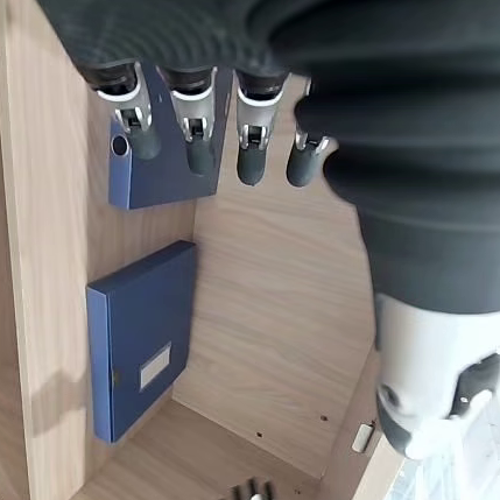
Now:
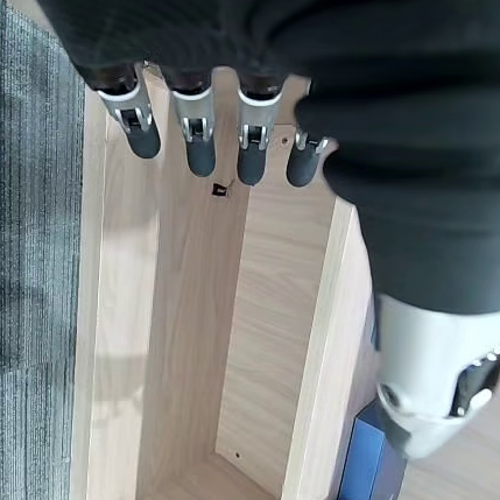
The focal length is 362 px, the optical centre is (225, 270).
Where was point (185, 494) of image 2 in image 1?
[17, 373]
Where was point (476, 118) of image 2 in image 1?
on the gripper
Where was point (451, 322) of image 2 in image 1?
on the gripper
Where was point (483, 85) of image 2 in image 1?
on the gripper
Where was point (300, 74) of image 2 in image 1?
on the gripper
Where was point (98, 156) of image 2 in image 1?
out of view
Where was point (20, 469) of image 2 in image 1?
out of view
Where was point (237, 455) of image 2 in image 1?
hidden
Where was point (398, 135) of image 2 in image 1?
on the gripper
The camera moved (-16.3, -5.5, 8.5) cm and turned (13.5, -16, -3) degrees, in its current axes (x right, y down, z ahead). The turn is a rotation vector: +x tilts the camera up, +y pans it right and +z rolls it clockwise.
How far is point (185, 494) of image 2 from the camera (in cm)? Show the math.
In image 1: (17, 373)
Lens distortion: small
Without the rotation = (17, 373) rotated by (-13.5, 16, 3) degrees = (117, 447)
Parallax in x = 117 - 185 = -68 px
Pixels from centre = 117 - 225 = -108 px
Depth = (focal length * move right - pixels from centre * move ahead) / parallax = (362 * (-16.3) - (-108) * 8.5) / (-68) = (-5900.6 - (-918)) / (-68) = -4982.6 / (-68) = 73.3 cm
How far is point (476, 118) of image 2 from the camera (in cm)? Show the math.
In image 1: it moves with the camera, so can't triangulate
Depth ~ 4.5 cm
